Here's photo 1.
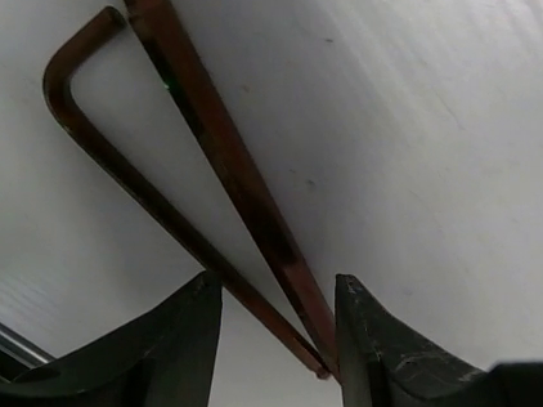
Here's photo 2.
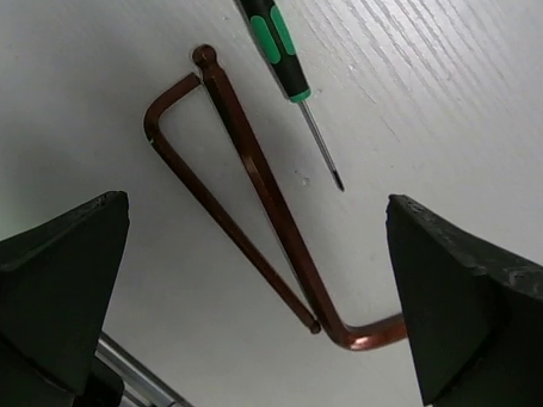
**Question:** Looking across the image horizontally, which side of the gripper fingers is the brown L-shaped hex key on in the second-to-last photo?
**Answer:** left

